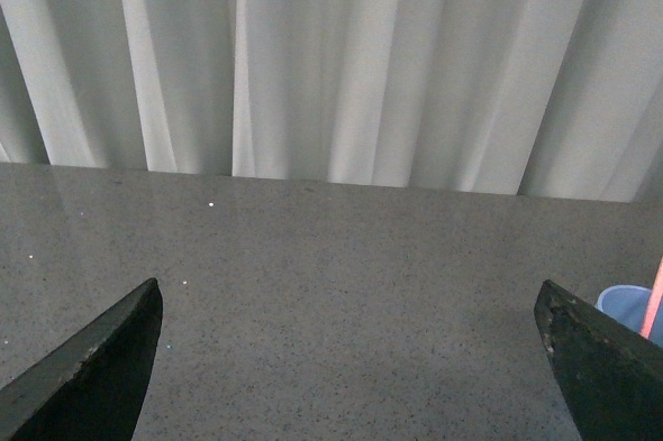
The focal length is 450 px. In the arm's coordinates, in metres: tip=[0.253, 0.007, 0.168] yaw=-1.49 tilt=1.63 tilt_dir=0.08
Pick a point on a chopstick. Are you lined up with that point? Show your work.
Chopstick: pixel (652, 310)
Spot straight below the gripper: below the picture
Gap right in the picture ≈ 0.245 m
Gap up in the picture ≈ 0.166 m
Picture right, in the arm's axes = (cos(yaw), sin(yaw)) = (cos(-1.49), sin(-1.49)) = (0.081, -0.997)
Picture up, in the arm's axes = (-sin(yaw), cos(yaw)) = (0.997, 0.081)
Move = gap right · picture right + gap up · picture up = 0.245 · (0.081, -0.997) + 0.166 · (0.997, 0.081) = (0.185, -0.231) m
Goal = tip + move = (0.253, 0.007) + (0.185, -0.231) = (0.438, -0.224) m
Distance to move = √(0.185² + (-0.231)²) = 0.296 m
Lined up (within 0.02 m)? 0.296 ≥ 0.02, so no
